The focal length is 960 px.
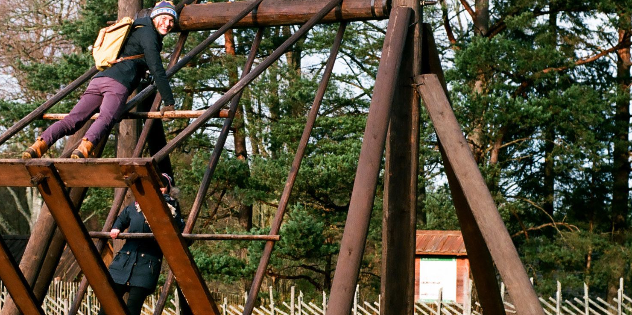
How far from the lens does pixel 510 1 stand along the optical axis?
70.0 ft

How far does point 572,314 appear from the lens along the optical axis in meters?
16.1

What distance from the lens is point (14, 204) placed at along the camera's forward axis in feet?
128

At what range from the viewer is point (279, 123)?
810 inches

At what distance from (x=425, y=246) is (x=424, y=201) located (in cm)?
466

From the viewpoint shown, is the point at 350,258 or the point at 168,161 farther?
the point at 168,161

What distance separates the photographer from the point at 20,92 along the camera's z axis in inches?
1057

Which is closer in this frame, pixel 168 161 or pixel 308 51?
pixel 168 161

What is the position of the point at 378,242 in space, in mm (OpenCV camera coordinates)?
(1390, 1884, 21423)

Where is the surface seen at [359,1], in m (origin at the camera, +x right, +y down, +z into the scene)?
(0.28, -1.03, 6.39)

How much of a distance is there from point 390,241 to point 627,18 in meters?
16.0

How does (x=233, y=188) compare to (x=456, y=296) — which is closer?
(x=456, y=296)

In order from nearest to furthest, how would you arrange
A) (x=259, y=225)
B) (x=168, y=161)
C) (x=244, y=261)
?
(x=168, y=161) → (x=244, y=261) → (x=259, y=225)

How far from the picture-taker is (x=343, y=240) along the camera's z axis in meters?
5.14

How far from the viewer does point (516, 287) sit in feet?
17.8

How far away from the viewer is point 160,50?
5.58m

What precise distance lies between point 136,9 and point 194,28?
45cm

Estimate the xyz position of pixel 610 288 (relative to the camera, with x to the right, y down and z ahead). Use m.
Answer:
(6.22, 2.77, 20.83)

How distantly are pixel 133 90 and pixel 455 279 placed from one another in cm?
1157

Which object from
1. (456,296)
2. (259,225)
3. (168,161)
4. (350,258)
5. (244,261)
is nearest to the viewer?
(350,258)

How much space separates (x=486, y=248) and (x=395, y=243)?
0.64 metres

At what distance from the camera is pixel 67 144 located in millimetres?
5828

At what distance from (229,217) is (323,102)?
548 cm
